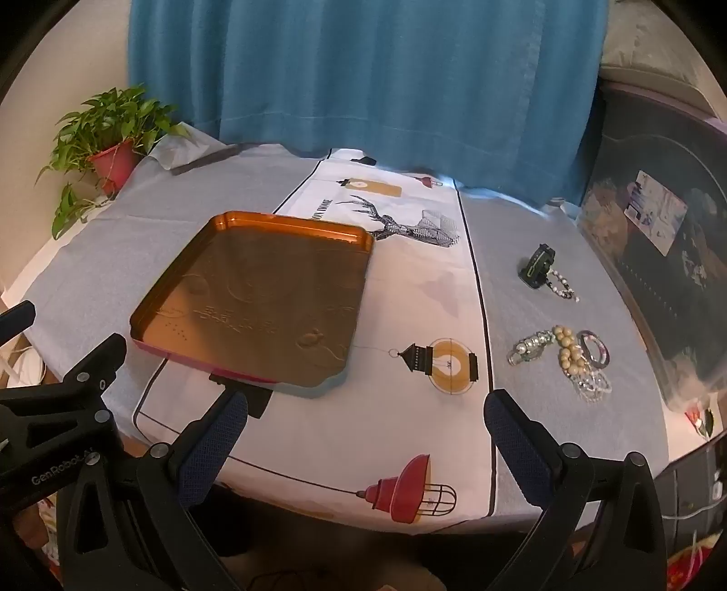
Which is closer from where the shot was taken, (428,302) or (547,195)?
(428,302)

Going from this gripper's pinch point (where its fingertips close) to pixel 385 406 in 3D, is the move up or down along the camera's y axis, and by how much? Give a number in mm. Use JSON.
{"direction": "down", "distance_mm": 48}

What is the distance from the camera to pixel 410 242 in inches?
15.90

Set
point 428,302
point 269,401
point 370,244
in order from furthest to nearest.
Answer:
point 370,244
point 428,302
point 269,401

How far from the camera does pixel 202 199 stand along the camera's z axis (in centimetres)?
45.5

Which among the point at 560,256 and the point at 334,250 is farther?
the point at 560,256

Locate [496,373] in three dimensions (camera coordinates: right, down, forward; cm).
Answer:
(13.7, 6.8, 26.2)

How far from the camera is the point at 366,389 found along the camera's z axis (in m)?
0.24

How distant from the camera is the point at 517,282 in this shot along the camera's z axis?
1.218 feet

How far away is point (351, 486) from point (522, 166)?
2.313 feet

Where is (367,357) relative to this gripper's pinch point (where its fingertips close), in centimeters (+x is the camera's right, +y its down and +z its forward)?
(0.2, 1.0, 13.2)

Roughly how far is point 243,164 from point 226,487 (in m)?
0.68

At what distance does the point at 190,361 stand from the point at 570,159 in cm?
79.0

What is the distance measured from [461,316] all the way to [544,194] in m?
0.51

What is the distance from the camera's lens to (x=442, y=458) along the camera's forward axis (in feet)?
0.65

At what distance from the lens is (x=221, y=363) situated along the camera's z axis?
0.774ft

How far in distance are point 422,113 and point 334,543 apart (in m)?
0.70

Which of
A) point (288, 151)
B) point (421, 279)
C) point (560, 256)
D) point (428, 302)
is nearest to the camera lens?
point (428, 302)

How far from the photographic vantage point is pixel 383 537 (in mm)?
167

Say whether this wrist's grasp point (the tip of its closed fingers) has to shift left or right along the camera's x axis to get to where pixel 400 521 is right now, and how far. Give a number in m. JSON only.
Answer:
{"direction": "right", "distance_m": 0.026}

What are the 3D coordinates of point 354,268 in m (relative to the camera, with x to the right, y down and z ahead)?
(-0.013, -0.048, 0.347)

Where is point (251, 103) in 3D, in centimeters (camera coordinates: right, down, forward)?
(-29.0, -52.4, 53.5)

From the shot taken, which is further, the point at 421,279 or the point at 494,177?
the point at 494,177

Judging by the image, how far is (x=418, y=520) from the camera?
16.9 cm

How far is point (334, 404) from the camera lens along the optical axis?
225 mm

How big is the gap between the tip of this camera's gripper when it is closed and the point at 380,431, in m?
0.11

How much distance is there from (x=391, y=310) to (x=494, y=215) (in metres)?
0.38
